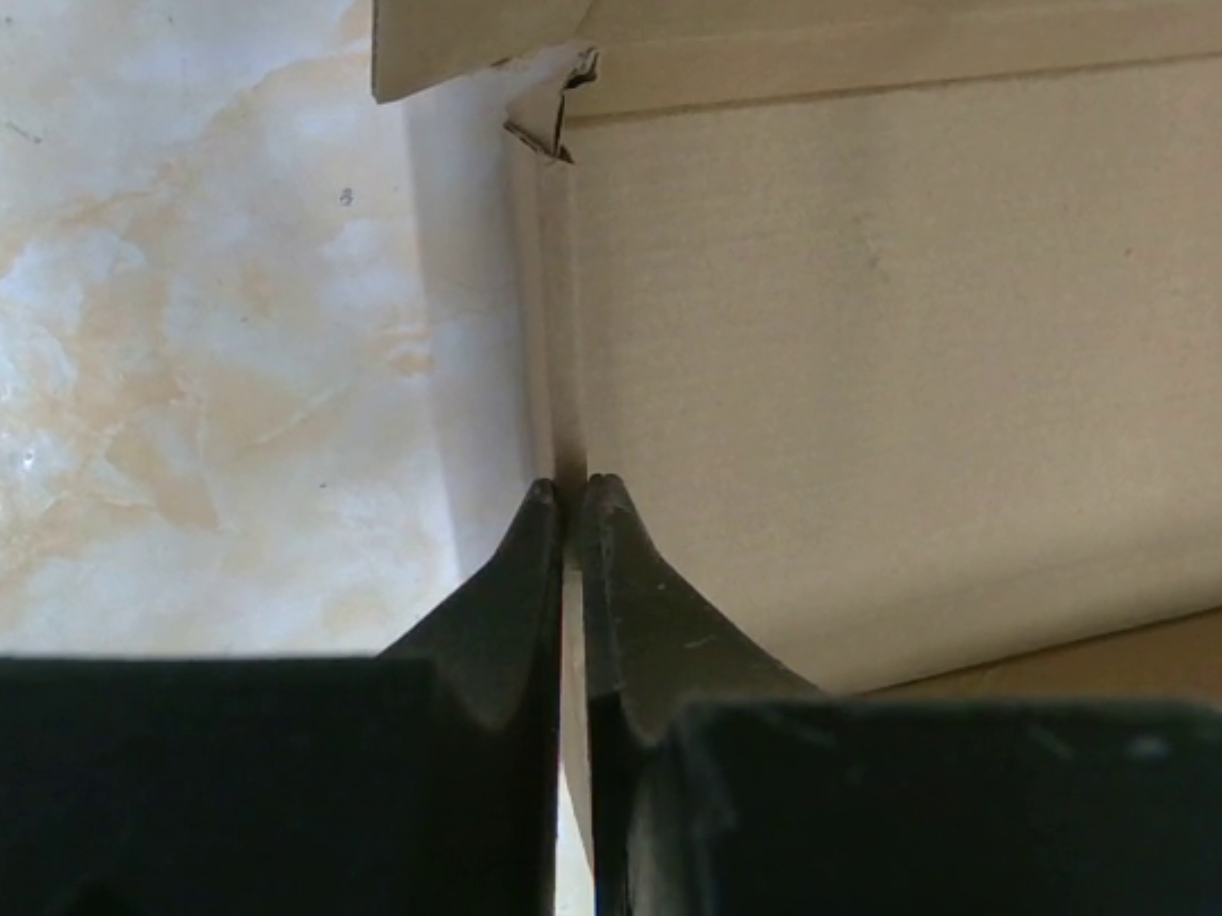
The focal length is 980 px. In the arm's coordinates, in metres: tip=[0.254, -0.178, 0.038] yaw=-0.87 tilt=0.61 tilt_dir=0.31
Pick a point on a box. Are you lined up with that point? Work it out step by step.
Box: pixel (976, 259)
Where the gripper would land if it went straight down: (551, 450)
Error right in the picture ≈ 0.082 m
Error up in the picture ≈ 0.029 m
Picture right, in the arm's axes = (cos(yaw), sin(yaw)) = (cos(-0.87), sin(-0.87)) = (0.645, -0.764)
Picture up, in the arm's axes = (-sin(yaw), cos(yaw)) = (0.764, 0.645)
Move = error right × picture right + error up × picture up = 0.082 × (0.645, -0.764) + 0.029 × (0.764, 0.645) = (0.075, -0.044) m
Goal = tip + move = (0.254, -0.178) + (0.075, -0.044) = (0.329, -0.222) m
Distance to move = √(0.075² + (-0.044)²) = 0.087 m
Lined up (within 0.02 m)? 0.087 ≥ 0.02, so no
